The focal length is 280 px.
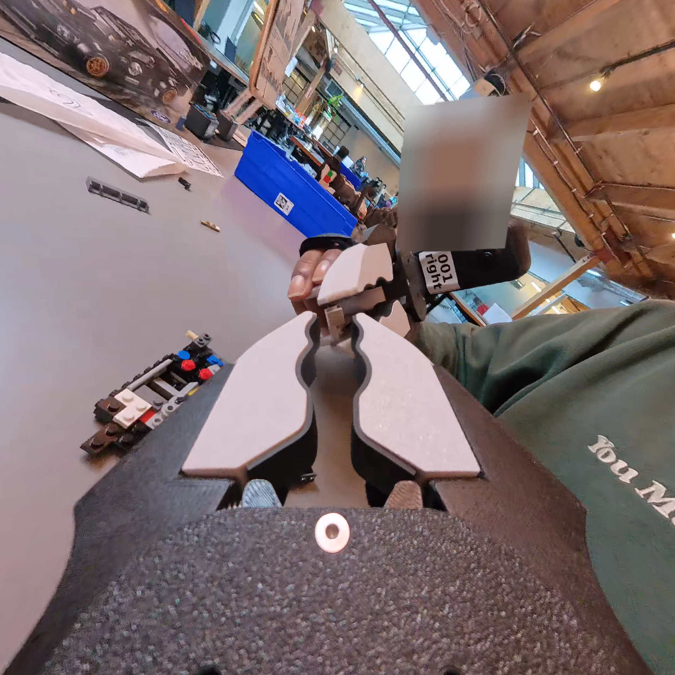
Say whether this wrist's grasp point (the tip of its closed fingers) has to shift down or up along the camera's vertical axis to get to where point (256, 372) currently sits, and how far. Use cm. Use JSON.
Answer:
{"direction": "down", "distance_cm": 2.1}

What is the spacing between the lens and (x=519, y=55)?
3691mm

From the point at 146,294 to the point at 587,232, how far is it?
6.437 metres

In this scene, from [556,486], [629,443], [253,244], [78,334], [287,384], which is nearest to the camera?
[556,486]

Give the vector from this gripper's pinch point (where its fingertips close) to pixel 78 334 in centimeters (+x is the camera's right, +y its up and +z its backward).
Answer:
(-15.2, -0.8, -2.4)

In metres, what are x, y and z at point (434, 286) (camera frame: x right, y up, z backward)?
(0.088, 0.046, -0.256)

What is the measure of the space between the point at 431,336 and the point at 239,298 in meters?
0.262

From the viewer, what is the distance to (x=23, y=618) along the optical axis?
94mm

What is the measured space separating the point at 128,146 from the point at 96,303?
270 millimetres

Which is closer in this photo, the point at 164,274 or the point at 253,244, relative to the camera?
the point at 164,274

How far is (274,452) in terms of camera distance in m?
0.066

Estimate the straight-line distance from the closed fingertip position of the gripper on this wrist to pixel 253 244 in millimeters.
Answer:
340

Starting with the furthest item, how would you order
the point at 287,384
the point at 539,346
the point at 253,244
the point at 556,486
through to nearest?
1. the point at 253,244
2. the point at 539,346
3. the point at 287,384
4. the point at 556,486

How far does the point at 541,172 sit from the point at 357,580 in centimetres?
603.6

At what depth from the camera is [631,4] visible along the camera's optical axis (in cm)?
248.5

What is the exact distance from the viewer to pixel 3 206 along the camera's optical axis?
0.628 feet

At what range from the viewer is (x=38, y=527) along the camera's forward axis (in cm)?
10.9

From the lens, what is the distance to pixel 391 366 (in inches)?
3.69

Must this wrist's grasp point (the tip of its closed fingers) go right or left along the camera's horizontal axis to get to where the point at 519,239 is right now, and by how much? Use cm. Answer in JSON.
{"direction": "right", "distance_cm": 12.9}

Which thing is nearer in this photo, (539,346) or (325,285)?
(325,285)

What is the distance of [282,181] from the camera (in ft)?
2.074

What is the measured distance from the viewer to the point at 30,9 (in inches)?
13.06

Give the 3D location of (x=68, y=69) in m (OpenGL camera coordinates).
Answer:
(-0.368, 0.367, -0.388)

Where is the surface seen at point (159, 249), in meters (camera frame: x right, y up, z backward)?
(-0.170, 0.084, -0.270)

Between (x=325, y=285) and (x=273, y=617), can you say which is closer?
(x=273, y=617)

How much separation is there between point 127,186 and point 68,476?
0.310 meters

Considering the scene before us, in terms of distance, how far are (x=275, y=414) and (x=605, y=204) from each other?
20.841 ft
